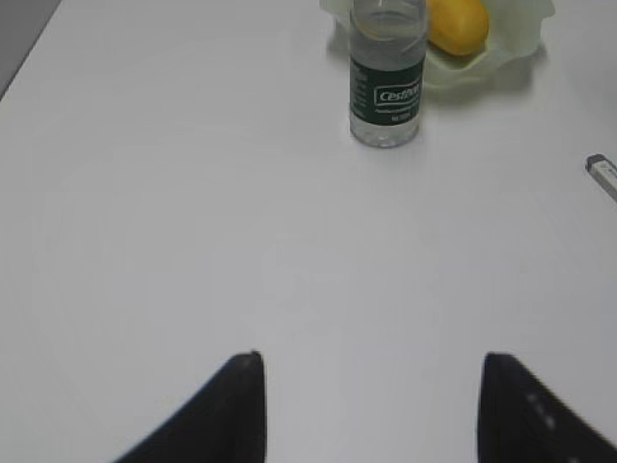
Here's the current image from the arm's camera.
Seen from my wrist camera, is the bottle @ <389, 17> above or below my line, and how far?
Roughly 0.054m up.
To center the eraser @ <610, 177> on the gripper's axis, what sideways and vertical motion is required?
It's 0.191m to the right and 0.064m down.
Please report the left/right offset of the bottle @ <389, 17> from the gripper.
Close to 0.018m to the right.
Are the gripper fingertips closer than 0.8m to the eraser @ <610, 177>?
Yes
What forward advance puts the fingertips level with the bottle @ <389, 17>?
Approx. 0.366m.
